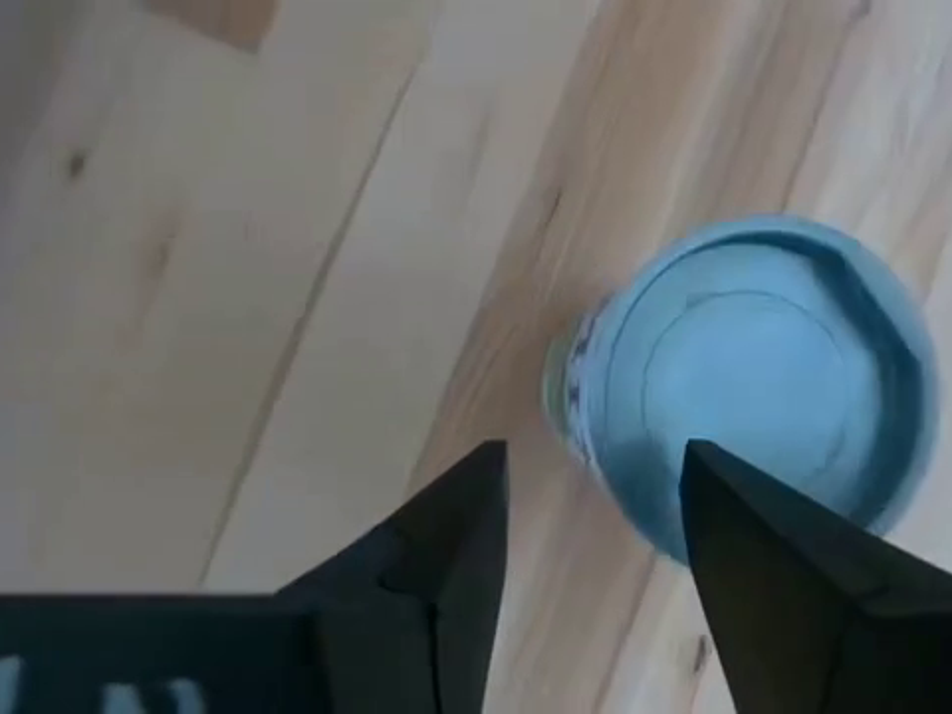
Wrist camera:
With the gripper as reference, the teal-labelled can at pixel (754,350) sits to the right.
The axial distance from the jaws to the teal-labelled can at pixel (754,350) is 1.7 centimetres.
